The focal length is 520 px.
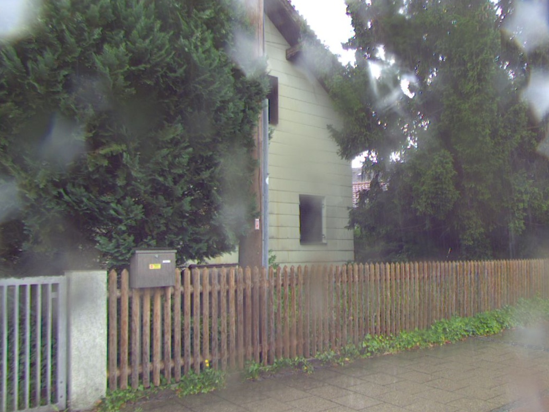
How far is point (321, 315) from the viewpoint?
6.91m

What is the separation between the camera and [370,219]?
11473 millimetres

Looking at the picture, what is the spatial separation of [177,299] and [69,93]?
189 centimetres

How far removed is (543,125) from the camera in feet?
31.4

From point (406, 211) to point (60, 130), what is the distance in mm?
8118

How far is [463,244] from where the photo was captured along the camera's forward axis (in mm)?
10862

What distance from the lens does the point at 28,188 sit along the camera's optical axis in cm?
434

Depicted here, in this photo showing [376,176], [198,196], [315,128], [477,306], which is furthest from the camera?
[315,128]

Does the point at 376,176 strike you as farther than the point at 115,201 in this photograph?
Yes

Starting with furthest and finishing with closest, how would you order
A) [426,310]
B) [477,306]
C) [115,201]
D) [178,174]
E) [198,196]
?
[477,306] → [426,310] → [198,196] → [178,174] → [115,201]

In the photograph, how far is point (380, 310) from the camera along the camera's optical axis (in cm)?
675

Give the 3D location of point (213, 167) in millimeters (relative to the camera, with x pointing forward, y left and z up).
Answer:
(5069, 576, 344)

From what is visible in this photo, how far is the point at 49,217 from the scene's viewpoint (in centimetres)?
450

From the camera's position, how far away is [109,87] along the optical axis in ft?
14.0

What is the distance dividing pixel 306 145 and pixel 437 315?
627 centimetres

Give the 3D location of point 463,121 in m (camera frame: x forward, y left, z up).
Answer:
(8.73, -3.20, 1.37)

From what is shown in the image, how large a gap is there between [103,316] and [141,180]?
1.61 metres

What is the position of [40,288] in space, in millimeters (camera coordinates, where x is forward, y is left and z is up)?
(4623, 1997, -684)

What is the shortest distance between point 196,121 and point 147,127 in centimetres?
81

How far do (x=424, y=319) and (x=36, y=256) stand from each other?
4.81 metres

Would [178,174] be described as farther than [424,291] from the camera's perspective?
No

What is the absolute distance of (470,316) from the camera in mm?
7538

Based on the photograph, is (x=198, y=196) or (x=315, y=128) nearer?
(x=198, y=196)
